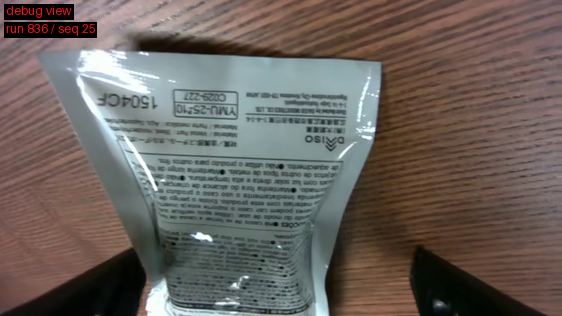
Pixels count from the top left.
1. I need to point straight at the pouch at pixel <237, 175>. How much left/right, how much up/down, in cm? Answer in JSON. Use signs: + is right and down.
{"right_cm": -1.0, "down_cm": -3.7}
